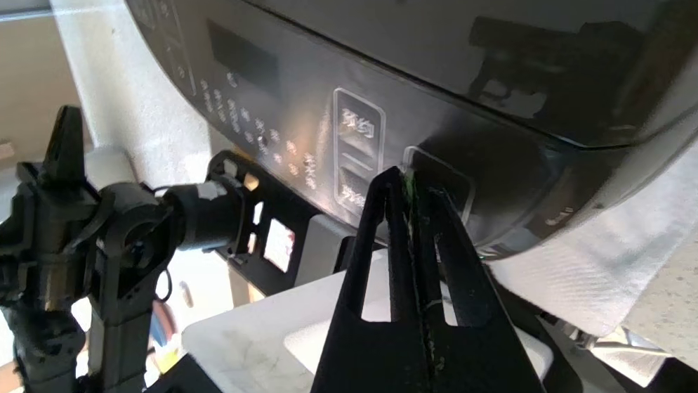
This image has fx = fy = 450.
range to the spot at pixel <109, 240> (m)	0.441
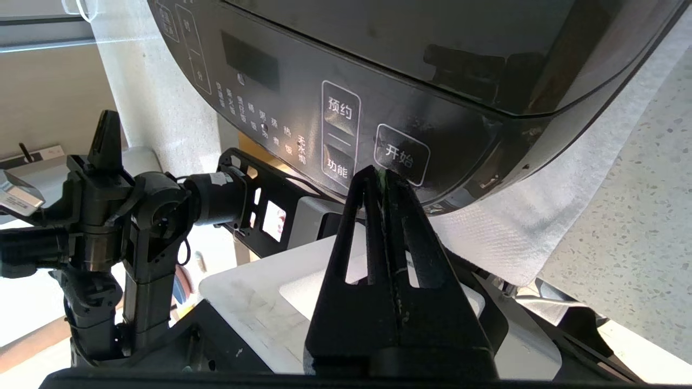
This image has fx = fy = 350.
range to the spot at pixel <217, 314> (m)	0.241
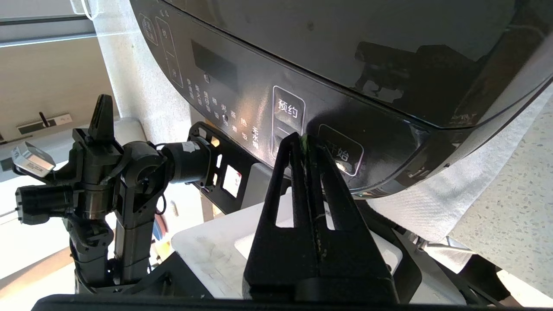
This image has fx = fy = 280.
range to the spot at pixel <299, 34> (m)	0.105
